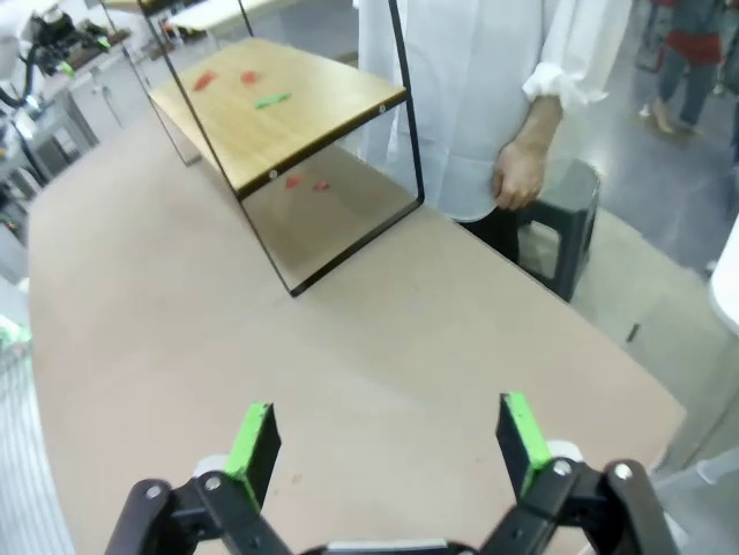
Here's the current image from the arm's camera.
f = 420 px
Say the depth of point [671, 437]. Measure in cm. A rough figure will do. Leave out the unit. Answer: 30
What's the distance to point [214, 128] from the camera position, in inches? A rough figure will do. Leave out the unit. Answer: 17
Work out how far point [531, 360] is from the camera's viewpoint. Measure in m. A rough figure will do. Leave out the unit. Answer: 0.38
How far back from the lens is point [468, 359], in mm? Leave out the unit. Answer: 391
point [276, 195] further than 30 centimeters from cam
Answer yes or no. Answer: Yes.
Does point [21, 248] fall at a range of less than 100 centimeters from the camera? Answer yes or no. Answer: No.
